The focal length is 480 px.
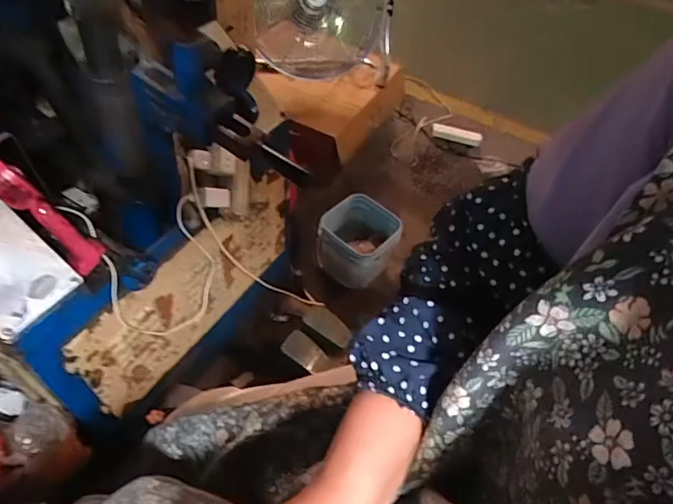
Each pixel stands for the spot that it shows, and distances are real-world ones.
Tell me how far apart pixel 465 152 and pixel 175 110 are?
169.2cm

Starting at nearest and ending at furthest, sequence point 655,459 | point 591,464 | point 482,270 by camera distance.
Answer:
point 655,459 < point 591,464 < point 482,270

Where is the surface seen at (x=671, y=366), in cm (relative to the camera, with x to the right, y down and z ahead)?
(12.9, 4.4, 18.1)

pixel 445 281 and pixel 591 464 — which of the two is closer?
pixel 591 464

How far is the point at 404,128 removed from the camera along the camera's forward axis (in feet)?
6.653

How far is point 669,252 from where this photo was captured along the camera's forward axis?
0.196 metres

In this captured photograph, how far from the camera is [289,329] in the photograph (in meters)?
1.377

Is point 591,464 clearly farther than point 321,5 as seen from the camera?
No

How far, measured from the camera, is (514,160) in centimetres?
209.1

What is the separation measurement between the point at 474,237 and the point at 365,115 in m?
1.669

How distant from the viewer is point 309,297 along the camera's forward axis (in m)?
1.459

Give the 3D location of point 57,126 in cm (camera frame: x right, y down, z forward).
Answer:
(-53.5, -24.0, 92.9)

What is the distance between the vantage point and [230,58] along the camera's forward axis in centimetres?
56.8

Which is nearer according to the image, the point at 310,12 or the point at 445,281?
the point at 445,281

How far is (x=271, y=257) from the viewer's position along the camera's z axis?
1.236m

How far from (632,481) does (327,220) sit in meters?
1.351

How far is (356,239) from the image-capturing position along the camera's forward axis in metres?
1.552

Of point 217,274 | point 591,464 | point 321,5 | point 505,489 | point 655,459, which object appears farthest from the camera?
point 321,5

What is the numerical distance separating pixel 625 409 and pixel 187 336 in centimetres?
97.6

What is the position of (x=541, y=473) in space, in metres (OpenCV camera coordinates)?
(0.103, 0.111, 0.236)

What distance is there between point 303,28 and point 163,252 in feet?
3.705

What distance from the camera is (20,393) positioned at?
0.873m

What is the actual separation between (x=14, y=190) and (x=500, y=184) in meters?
0.619
